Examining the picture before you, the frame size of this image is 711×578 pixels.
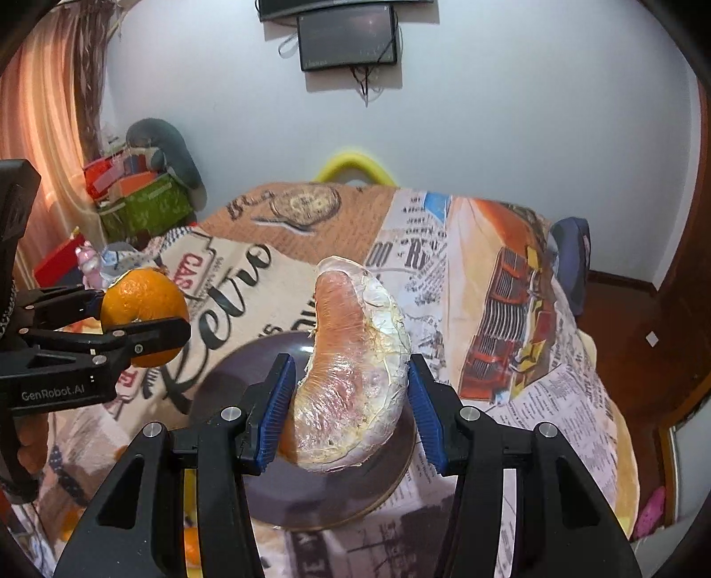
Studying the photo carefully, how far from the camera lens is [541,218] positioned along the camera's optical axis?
46.8 centimetres

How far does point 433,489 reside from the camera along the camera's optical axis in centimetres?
16.5

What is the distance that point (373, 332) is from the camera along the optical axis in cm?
11.5

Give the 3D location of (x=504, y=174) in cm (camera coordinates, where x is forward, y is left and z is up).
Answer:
(99.7, -69.9, 53.8)

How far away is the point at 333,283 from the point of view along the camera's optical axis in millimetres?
128

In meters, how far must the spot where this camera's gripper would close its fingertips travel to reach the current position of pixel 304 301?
0.228

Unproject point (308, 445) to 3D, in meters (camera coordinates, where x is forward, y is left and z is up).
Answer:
(0.091, 0.014, -0.056)

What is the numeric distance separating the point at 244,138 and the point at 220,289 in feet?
3.814

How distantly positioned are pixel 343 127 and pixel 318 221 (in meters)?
0.842

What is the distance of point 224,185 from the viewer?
4.403 feet

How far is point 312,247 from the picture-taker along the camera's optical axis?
42.3 cm

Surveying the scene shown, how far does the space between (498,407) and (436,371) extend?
73mm

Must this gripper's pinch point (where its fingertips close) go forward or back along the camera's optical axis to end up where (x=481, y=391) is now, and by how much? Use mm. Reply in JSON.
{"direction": "forward", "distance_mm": 96}

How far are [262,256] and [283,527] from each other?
34.8cm

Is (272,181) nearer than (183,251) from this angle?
No

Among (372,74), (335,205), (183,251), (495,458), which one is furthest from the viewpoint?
(372,74)

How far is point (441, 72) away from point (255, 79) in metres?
0.829

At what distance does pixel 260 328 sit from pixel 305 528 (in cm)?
22.7

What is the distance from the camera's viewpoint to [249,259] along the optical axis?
1.286 feet

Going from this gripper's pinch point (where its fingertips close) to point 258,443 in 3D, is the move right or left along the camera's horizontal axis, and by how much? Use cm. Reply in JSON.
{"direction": "left", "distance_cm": 2.6}

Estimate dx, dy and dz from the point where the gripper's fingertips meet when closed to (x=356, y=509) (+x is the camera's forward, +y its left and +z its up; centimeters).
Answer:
(1.8, -0.5, -11.2)

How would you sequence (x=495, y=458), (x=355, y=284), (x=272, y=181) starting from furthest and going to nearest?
1. (x=272, y=181)
2. (x=355, y=284)
3. (x=495, y=458)

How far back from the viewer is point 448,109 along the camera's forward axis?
35.06 inches

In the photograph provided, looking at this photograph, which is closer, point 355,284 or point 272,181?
point 355,284

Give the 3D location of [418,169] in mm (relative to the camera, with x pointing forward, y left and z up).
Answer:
(1099, -315, 552)

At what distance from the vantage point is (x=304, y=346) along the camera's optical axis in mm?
271

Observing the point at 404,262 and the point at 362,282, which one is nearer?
the point at 362,282
